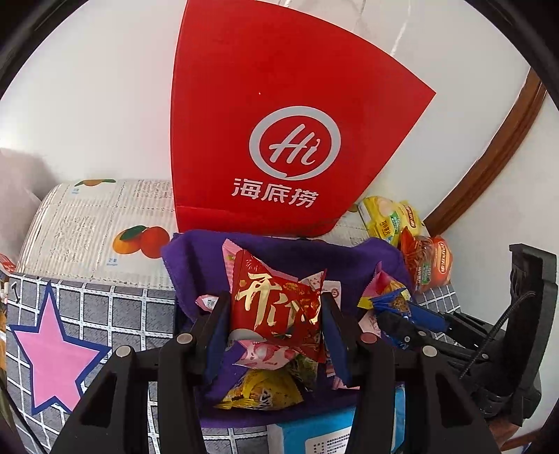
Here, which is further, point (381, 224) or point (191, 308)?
point (381, 224)

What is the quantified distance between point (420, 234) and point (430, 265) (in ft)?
0.326

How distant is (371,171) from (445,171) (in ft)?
1.278

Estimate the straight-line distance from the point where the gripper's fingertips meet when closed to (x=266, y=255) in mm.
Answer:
135

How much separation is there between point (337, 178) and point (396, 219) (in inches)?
8.25

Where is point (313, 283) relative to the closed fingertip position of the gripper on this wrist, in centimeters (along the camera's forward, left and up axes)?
(-1.2, -2.2, 1.2)

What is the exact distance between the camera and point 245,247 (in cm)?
25.4

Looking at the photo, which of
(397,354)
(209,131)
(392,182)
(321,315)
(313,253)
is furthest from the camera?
(392,182)

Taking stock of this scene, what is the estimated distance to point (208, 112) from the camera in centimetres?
14.2

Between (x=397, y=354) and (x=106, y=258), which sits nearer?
(x=397, y=354)

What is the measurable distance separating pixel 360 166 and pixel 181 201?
0.670 feet

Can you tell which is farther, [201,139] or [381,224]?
[381,224]

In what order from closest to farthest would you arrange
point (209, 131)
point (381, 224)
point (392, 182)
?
point (209, 131) < point (381, 224) < point (392, 182)

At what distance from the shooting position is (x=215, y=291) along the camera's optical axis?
237mm

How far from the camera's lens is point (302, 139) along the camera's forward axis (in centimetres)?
17.5

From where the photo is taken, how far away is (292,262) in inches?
10.92

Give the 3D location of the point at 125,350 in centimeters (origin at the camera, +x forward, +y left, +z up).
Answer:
(6.1, 5.9, -4.2)

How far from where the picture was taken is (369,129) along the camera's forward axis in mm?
167

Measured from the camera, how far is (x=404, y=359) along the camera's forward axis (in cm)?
6.4

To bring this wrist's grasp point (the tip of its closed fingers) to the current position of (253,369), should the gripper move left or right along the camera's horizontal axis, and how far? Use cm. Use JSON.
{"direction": "left", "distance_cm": 2.0}

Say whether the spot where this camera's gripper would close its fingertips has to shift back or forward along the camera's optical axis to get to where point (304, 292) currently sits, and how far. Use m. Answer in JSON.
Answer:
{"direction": "back", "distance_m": 0.019}

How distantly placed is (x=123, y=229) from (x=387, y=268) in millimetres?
404

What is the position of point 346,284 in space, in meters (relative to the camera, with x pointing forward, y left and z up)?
(0.295, -0.102, -0.061)

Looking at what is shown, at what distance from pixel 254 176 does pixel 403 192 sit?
0.420 m

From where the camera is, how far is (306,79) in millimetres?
125

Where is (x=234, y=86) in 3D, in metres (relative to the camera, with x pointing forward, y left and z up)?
(0.126, 0.030, 0.115)

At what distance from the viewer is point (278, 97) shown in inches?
5.42
